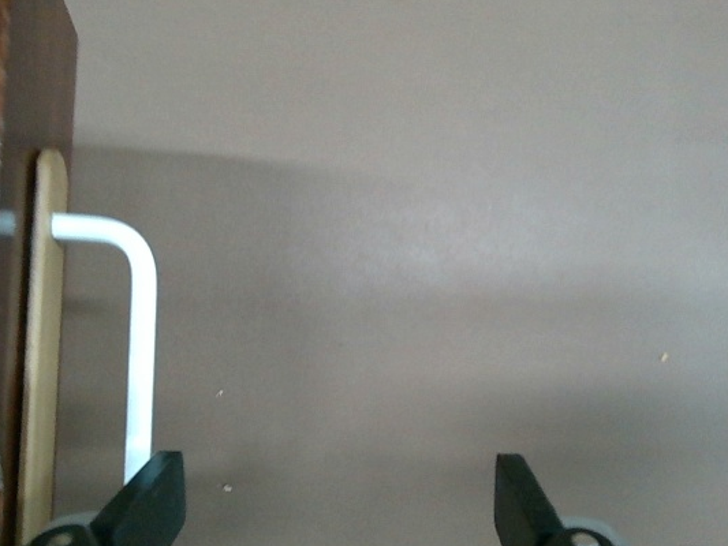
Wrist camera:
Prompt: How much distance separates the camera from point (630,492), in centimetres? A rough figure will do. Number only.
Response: 36

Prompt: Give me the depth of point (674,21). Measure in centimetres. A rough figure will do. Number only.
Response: 41

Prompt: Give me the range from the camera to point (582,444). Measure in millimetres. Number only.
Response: 357

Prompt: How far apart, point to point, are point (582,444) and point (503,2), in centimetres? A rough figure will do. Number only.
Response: 32

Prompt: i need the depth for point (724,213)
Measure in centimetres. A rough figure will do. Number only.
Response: 41

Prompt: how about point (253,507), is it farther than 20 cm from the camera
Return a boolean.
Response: True

